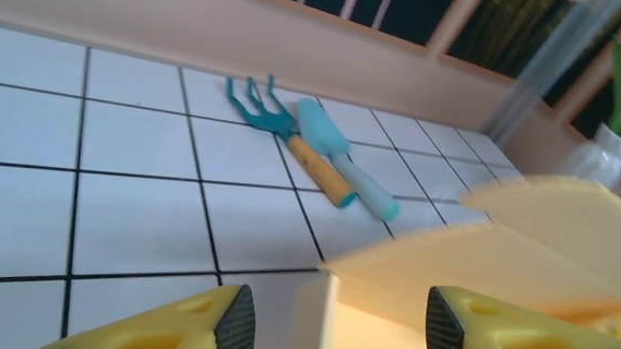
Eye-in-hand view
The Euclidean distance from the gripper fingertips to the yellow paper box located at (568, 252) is thirteen centimetres.
